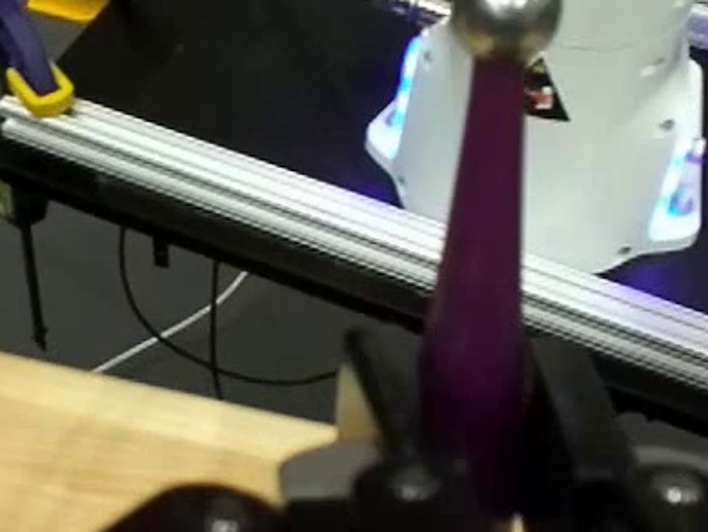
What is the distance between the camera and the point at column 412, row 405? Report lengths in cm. 15.0 cm
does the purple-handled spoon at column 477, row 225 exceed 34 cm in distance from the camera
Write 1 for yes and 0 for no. 0
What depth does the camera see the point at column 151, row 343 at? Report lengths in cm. 160.2 cm
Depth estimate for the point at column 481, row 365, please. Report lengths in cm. 15.1 cm
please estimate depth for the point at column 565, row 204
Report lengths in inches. 26.7 in
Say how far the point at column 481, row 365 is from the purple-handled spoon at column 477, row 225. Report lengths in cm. 1.6 cm
